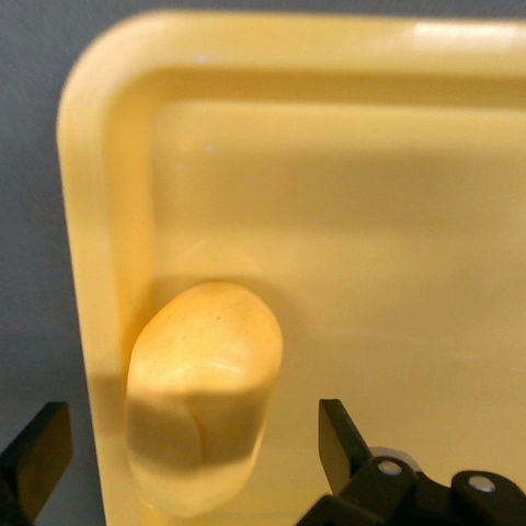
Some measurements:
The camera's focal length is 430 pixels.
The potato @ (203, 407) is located 2.1 centimetres from the end effector's fingertips.
